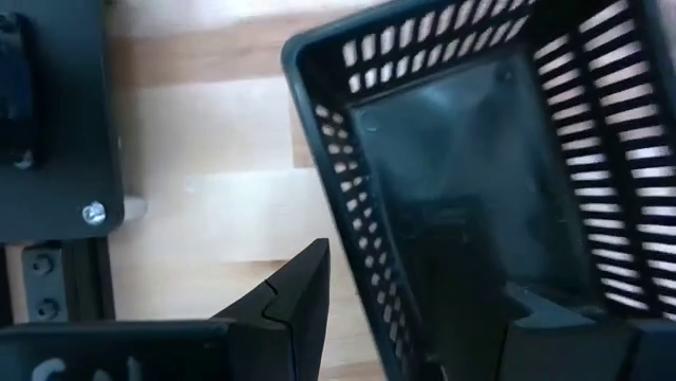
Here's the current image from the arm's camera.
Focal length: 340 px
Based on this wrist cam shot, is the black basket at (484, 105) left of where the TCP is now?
nope

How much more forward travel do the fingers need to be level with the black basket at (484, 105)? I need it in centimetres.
6.5 cm

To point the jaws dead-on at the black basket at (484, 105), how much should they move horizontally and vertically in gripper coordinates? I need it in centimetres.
right by 5.5 cm, up by 4.0 cm

